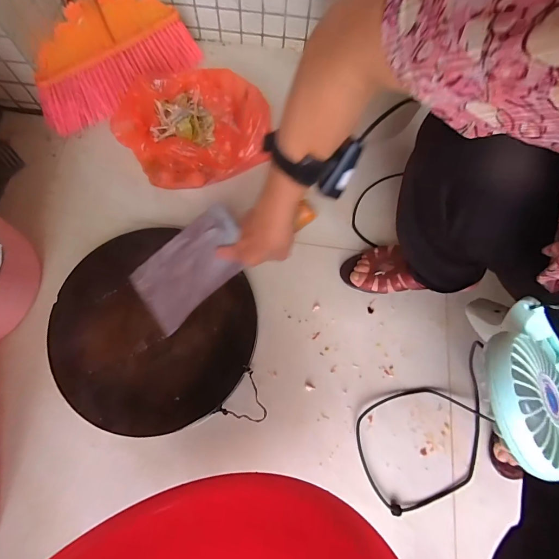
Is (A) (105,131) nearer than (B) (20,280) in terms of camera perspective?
No

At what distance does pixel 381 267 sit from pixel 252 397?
30.9cm

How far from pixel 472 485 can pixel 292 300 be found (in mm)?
388

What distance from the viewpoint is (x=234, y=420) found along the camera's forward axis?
20.54 inches

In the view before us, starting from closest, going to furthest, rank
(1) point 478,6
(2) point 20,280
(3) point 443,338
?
(1) point 478,6 < (2) point 20,280 < (3) point 443,338

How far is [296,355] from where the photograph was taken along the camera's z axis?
22.66 inches

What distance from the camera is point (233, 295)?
0.57 metres

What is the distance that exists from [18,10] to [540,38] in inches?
29.66

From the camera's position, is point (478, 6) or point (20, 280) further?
point (20, 280)

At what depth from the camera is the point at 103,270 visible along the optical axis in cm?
55.9

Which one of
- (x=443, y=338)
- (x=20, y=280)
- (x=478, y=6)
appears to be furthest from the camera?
(x=443, y=338)

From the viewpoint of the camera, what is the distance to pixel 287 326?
1.931 feet

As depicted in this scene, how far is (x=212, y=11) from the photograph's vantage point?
0.70 m

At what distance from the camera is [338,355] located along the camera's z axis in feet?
1.91

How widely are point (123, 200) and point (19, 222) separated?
20.9 cm

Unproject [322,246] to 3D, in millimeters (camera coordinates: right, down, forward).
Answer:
(82, -65, 637)

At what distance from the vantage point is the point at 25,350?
596 mm

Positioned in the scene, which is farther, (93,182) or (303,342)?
(93,182)

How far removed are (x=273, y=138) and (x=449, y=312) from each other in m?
0.45

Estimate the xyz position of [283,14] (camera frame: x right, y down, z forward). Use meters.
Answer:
(0.007, -0.580, 0.696)

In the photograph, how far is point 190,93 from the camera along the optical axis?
67.6 cm

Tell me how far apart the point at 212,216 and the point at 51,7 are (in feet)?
1.74

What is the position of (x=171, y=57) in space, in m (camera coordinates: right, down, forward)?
(-0.235, -0.485, 0.689)
